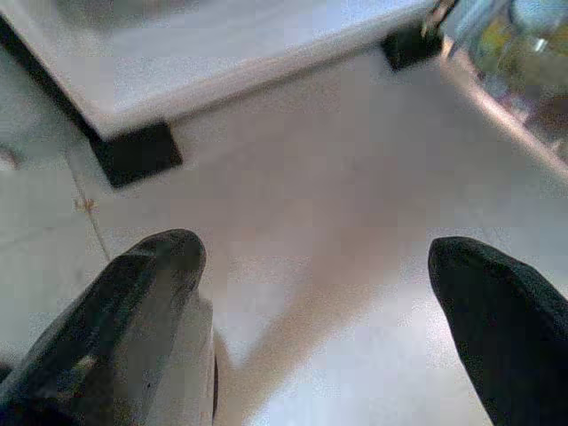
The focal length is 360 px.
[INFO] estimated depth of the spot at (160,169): 570 mm
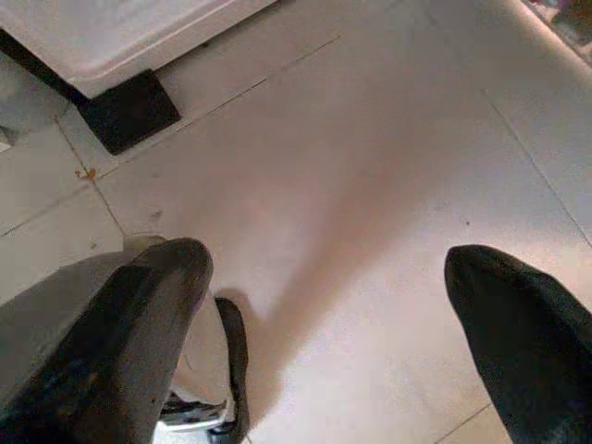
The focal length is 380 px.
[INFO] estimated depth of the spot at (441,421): 550 mm
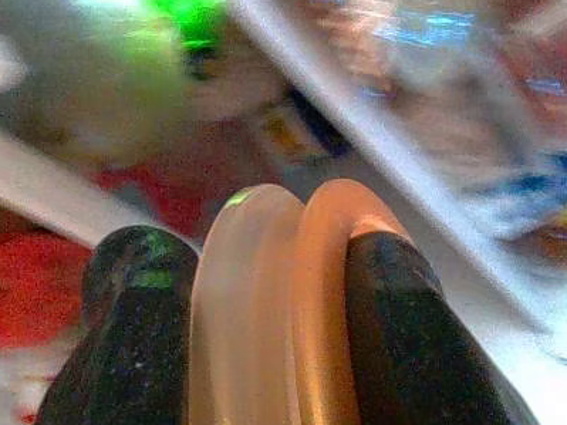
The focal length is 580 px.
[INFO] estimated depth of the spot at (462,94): 245 mm
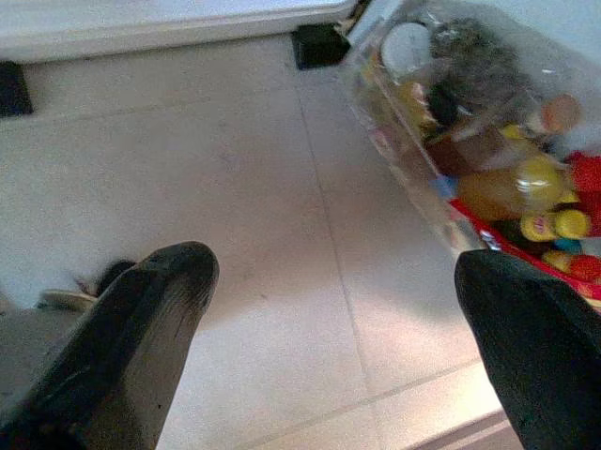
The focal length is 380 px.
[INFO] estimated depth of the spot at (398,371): 755 mm
